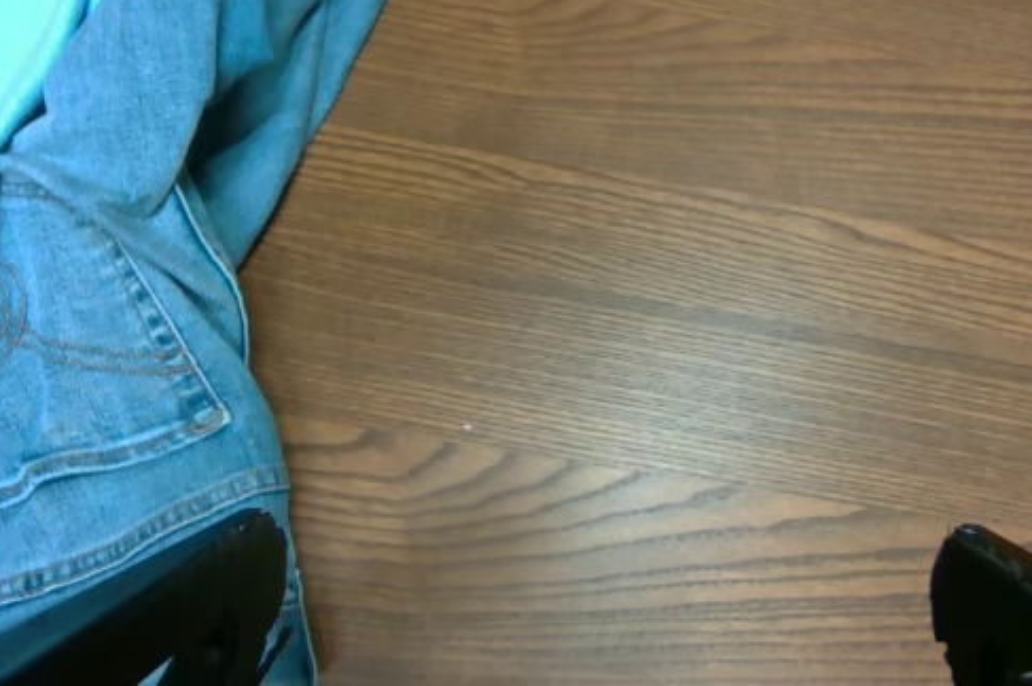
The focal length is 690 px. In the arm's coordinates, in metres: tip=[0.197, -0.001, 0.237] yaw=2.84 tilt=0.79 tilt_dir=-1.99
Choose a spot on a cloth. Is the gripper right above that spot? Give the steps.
Cloth: at (107, 445)
Going straight down, the gripper lands at: (549, 540)
Gap right in the picture ≈ -0.187 m
Gap up in the picture ≈ 0.035 m
Picture right, in the arm's axes = (cos(yaw), sin(yaw)) = (cos(2.84), sin(2.84)) = (-0.955, 0.297)
Picture up, in the arm's axes = (-sin(yaw), cos(yaw)) = (-0.297, -0.955)
Move = gap right × picture right + gap up × picture up = -0.187 × (-0.955, 0.297) + 0.035 × (-0.297, -0.955) = (0.168, -0.089) m
Target = tip + move = (0.197, -0.001) + (0.168, -0.089) = (0.365, -0.090) m
Length of the move = √(0.168² + (-0.089)²) = 0.190 m
Lined up (within 0.02 m)? 0.190 ≥ 0.02, so no
